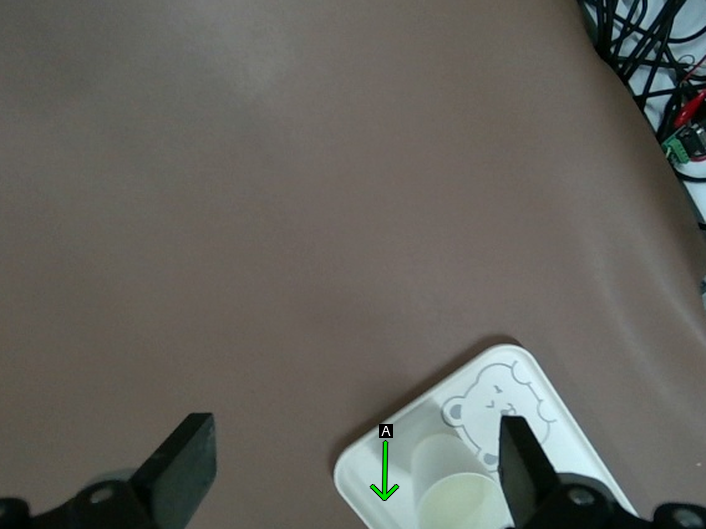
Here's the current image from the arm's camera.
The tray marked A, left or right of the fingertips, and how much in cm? 0.7 cm right.
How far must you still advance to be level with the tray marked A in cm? Around 28.1 cm.
